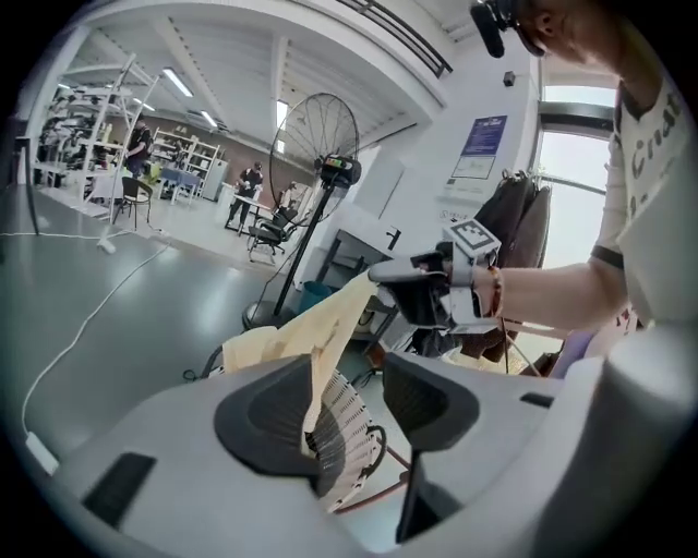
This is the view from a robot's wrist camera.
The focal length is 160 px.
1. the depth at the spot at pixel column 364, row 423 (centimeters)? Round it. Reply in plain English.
The z-distance from the camera to the spot at pixel column 364, row 423 is 33 centimeters.
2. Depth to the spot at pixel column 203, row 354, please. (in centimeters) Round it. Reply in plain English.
Looking through the camera, the spot at pixel column 203, row 354 is about 58 centimeters away.
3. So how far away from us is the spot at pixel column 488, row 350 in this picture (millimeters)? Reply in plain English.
The z-distance from the camera to the spot at pixel column 488, row 350 is 479 millimeters.
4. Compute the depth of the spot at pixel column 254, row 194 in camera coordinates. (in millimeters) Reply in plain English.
The spot at pixel column 254, row 194 sits 3130 millimeters from the camera.
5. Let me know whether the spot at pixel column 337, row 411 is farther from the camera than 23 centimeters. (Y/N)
Y.
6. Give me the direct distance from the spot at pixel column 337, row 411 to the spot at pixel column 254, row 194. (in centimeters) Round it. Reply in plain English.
Measured in 3D, the distance from the spot at pixel column 337, row 411 to the spot at pixel column 254, row 194 is 399 centimeters.
